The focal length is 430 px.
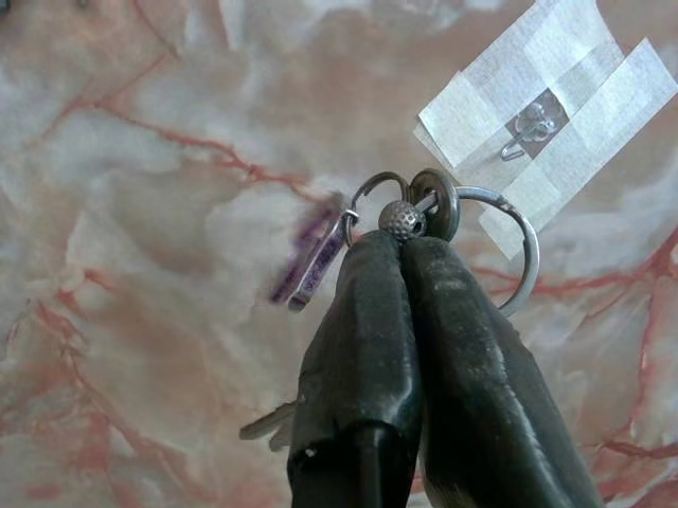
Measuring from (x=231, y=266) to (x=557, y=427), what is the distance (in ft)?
0.632

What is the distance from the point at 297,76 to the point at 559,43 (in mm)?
121

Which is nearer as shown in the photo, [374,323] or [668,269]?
[374,323]

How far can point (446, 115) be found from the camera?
20.3 cm

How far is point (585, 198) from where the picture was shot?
233 millimetres

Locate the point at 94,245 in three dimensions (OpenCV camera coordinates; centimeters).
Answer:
(-12.4, 0.1, 21.6)

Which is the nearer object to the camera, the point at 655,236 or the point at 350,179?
the point at 350,179

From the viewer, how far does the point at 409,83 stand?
19.5 cm

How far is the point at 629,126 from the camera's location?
216mm

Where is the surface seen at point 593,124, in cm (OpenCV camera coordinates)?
(12.9, -6.0, 21.4)

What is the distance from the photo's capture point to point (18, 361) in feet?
0.806

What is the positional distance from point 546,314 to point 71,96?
0.929 ft

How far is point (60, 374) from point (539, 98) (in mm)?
305

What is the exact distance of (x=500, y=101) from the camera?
203mm

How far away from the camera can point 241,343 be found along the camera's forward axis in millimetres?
254

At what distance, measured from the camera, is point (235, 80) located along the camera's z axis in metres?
0.187

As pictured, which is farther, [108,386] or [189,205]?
[108,386]
